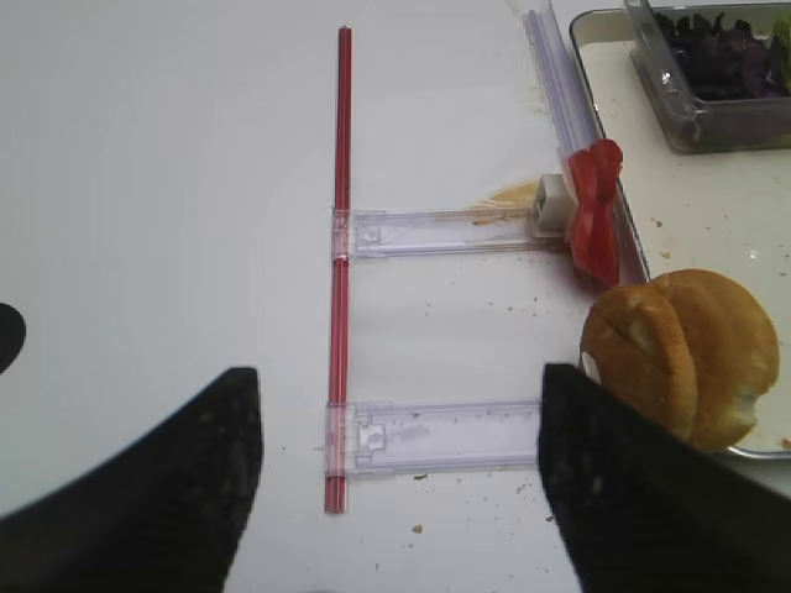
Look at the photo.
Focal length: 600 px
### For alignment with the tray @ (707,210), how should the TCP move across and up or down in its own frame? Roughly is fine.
0.21m right and 0.04m down

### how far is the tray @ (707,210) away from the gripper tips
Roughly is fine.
0.36m

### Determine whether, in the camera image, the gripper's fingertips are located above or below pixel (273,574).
above

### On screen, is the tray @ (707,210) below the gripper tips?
no

